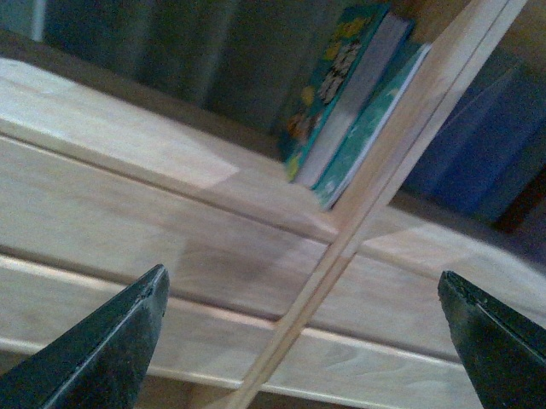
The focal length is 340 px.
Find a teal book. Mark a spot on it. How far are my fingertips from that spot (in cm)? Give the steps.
Where the fingertips would meet: pixel (302, 281), depth ≈ 10.2 cm
Teal book: pixel (347, 159), depth ≈ 44.1 cm
Ahead = object depth - fingertip depth = 44.1 - 10.2 = 33.9 cm
Right of the fingertips ≈ 8.8 cm
Down from the fingertips ≈ -8.6 cm
Straight-line distance = √(ahead² + right² + down²) = √(33.9² + 8.8² + (-8.6)²) = 36.1 cm
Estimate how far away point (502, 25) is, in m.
0.312
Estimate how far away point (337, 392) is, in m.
0.599
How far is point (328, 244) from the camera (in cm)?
42.7
